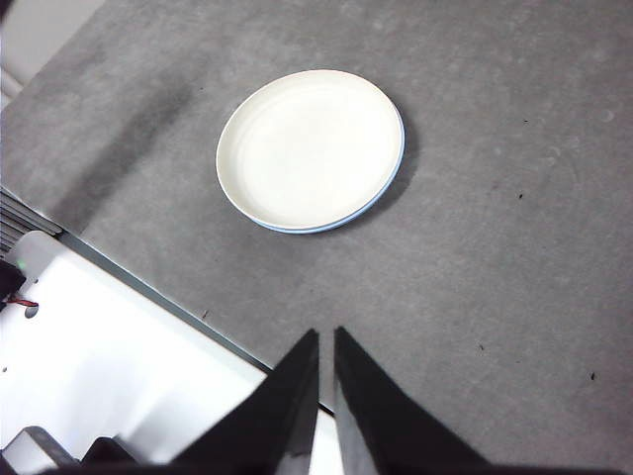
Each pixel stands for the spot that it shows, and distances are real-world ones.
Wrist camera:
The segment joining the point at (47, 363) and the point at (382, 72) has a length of 49.4 centimetres.
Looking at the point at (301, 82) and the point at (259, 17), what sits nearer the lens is the point at (301, 82).
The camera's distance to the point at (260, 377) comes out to 41.1 centimetres.
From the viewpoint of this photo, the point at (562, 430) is 33.2 centimetres away.
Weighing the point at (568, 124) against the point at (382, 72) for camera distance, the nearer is the point at (568, 124).
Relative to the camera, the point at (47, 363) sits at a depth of 47.8 centimetres.
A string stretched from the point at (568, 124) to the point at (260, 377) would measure 38.1 centimetres.
